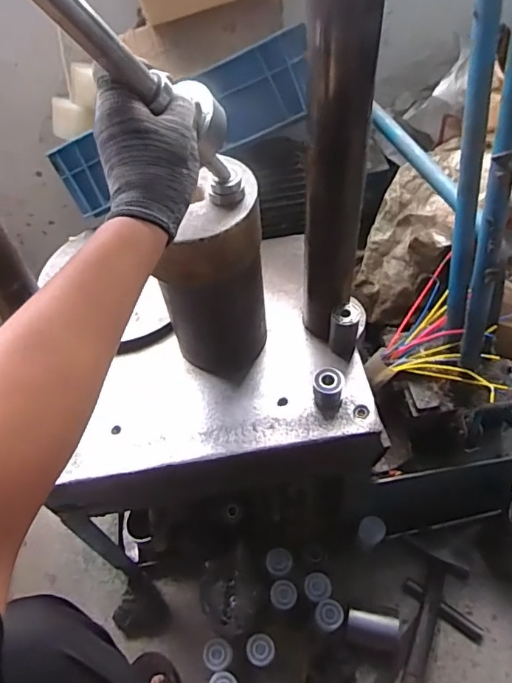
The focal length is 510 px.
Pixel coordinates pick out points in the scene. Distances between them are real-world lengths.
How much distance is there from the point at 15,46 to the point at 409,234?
811 millimetres

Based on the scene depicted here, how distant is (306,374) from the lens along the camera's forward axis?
713 millimetres

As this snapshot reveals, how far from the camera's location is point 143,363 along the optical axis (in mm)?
741

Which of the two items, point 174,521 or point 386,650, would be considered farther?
point 174,521

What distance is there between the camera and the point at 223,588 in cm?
91.6

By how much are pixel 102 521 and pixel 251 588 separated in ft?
1.117

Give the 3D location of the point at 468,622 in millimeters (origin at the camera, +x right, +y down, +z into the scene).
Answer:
(373, 493, 899)

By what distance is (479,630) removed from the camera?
0.894 meters

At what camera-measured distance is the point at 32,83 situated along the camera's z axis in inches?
39.73

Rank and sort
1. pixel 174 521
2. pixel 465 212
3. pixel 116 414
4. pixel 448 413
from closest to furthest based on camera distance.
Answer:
pixel 465 212 < pixel 116 414 < pixel 448 413 < pixel 174 521

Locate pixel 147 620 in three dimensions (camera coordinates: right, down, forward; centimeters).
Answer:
(-19.3, 49.8, 90.4)

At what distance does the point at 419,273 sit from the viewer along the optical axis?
844 millimetres

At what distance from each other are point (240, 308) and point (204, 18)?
0.460 m

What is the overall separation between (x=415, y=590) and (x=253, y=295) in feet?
2.135

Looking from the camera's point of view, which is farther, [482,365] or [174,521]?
[174,521]

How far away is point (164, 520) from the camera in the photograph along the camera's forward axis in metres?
0.978

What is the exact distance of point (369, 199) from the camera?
102.4 cm

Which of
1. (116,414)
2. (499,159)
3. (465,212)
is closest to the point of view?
(499,159)

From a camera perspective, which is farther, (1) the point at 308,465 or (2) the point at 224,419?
(1) the point at 308,465

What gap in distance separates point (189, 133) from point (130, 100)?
5.2 centimetres

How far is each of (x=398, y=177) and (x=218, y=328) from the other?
465 mm

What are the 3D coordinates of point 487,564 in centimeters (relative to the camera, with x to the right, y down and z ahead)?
(43.0, 41.4, 95.6)

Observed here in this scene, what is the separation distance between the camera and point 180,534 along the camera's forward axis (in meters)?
0.974
